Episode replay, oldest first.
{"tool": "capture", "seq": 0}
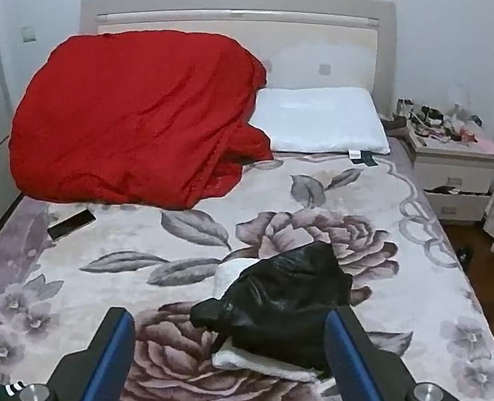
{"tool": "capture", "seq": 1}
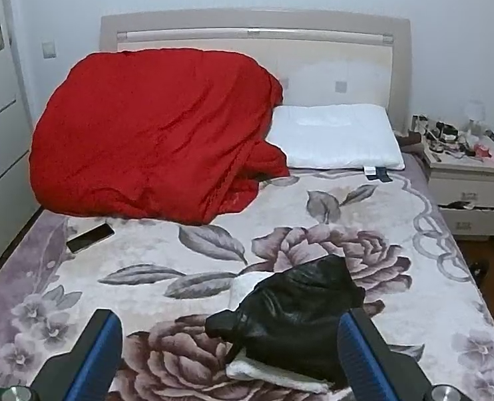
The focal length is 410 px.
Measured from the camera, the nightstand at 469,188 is 1.7 m away.
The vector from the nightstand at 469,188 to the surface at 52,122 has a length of 1.8 m.
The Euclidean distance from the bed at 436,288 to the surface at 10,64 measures 2.1 m.
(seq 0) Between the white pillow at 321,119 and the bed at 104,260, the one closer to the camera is the bed.
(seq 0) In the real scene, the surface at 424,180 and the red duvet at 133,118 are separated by 1.3 m, point to point.
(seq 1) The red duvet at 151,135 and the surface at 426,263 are 1.0 m apart.
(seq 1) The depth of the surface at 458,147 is 1.8 m.
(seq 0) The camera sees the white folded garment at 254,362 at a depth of 0.8 m.
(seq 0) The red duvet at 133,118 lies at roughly 1.3 m from the camera.
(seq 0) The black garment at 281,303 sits 0.8 m from the camera.
